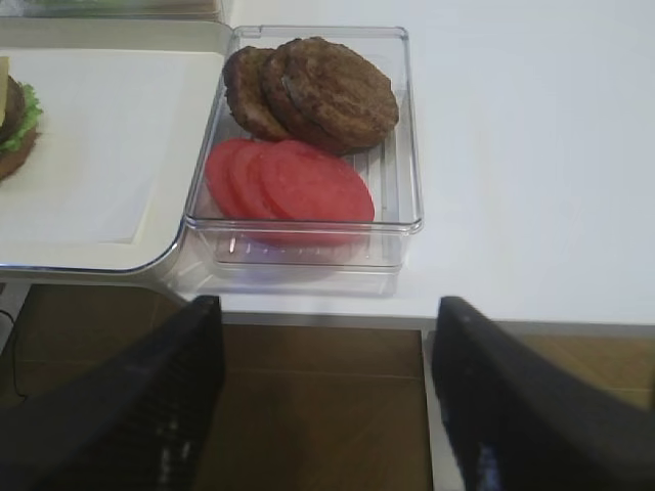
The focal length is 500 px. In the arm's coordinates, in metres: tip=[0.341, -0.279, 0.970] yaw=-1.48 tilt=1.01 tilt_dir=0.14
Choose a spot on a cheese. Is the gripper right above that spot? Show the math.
Cheese: pixel (3, 58)
Spot straight below the gripper: (347, 465)
Offset right in the image ≈ -0.242 m
Offset up in the image ≈ 0.262 m
Image right, in the arm's axes = (cos(yaw), sin(yaw)) = (cos(-1.48), sin(-1.48)) = (0.091, -0.996)
Image up, in the arm's axes = (-sin(yaw), cos(yaw)) = (0.996, 0.091)
Move = offset right × image right + offset up × image up = -0.242 × (0.091, -0.996) + 0.262 × (0.996, 0.091) = (0.239, 0.265) m
Target = tip + move = (0.341, -0.279) + (0.239, 0.265) = (0.580, -0.014) m
Distance to move = √(0.239² + 0.265²) = 0.357 m
Lined up (within 0.02 m)? 0.357 ≥ 0.02, so no
